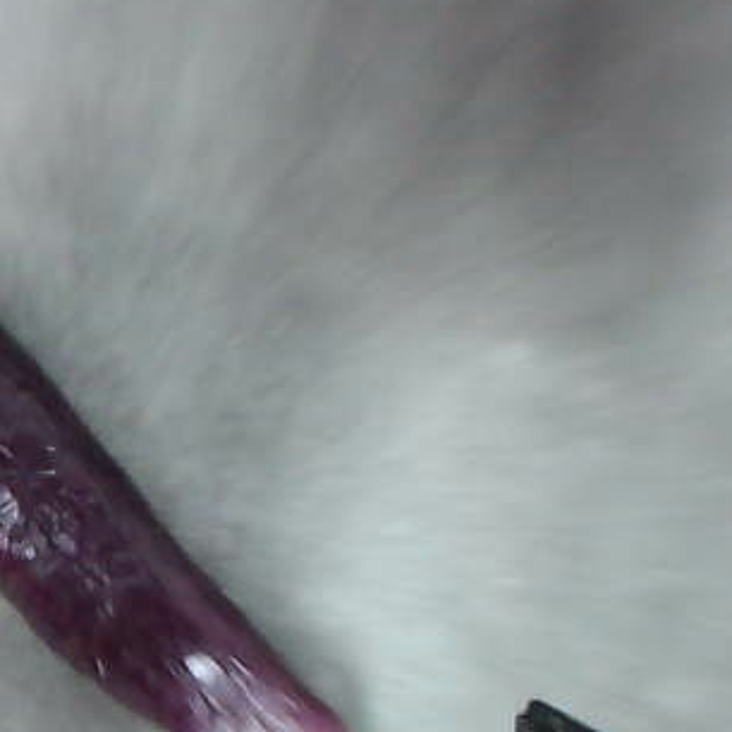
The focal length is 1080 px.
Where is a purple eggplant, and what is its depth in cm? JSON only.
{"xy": [80, 568], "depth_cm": 24.4}
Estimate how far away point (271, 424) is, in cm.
27.6
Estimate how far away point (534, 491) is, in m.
0.284
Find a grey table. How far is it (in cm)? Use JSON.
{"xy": [668, 305], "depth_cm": 28.3}
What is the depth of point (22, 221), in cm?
26.6
